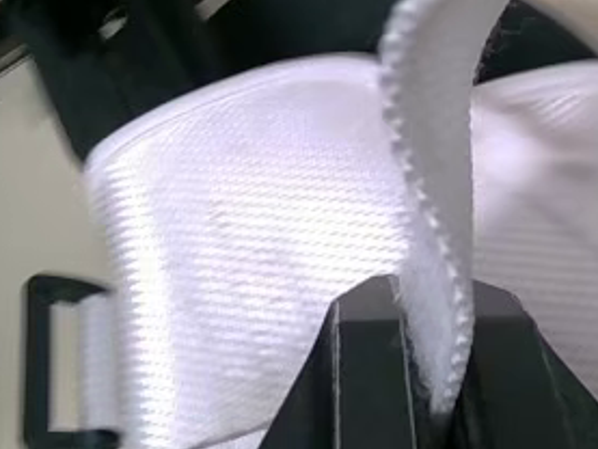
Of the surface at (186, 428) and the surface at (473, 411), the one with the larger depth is the surface at (186, 428).
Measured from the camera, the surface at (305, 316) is 12.1 cm away.
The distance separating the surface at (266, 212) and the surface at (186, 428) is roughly 3.4 cm.
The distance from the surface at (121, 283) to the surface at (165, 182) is 1.7 cm.
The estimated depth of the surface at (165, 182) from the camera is 13.3 cm.
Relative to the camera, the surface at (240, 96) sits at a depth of 13.2 cm.
